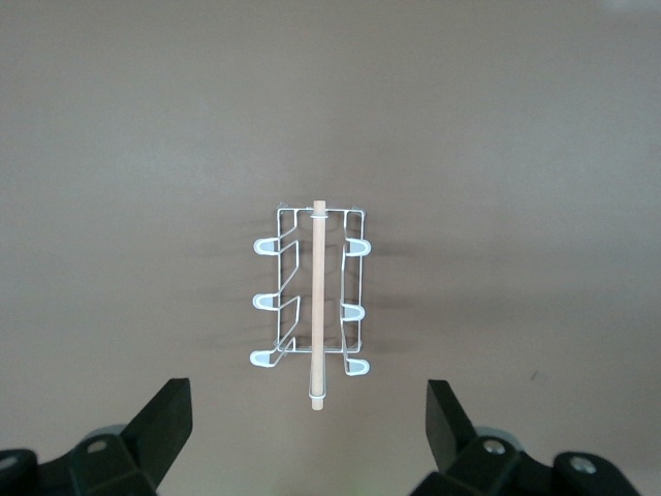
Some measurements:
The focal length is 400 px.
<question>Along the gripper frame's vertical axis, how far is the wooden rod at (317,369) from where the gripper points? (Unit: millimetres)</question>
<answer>103 down</answer>
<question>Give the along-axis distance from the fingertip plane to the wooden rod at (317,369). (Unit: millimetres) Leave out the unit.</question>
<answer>301</answer>
